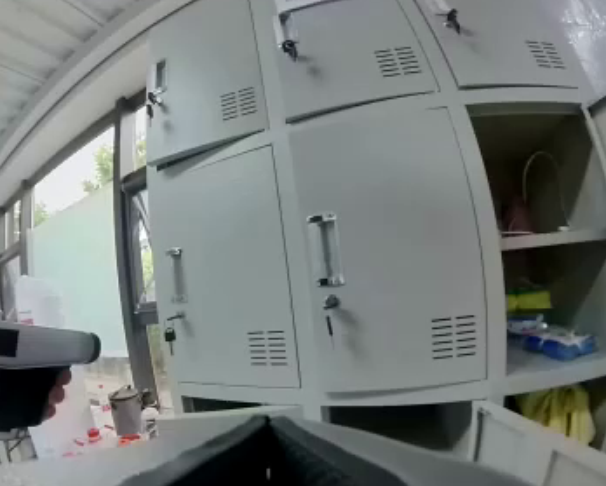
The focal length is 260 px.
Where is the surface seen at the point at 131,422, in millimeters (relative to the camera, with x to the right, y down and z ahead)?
(-897, 937, 1007)

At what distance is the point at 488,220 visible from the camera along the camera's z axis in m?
0.36

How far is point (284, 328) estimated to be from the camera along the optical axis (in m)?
0.41

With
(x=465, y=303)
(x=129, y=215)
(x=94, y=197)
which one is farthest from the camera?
(x=94, y=197)

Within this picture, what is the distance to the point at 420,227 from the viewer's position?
1.247ft

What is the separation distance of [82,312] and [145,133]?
6.769 feet

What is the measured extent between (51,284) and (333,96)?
164.4 centimetres

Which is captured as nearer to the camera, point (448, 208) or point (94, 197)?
point (448, 208)

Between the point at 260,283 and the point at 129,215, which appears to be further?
the point at 129,215

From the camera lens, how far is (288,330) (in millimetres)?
413

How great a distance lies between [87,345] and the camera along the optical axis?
5.56 inches

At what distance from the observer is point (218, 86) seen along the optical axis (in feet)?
1.61

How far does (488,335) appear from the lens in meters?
0.34

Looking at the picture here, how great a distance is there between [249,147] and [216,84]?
172 mm

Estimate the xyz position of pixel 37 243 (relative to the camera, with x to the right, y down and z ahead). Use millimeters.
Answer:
(-2773, -122, 1983)

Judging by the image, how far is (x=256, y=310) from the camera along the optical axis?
42.9cm

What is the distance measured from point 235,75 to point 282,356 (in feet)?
1.78

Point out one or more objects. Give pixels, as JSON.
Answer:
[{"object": "blue packet", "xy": [552, 344]}]
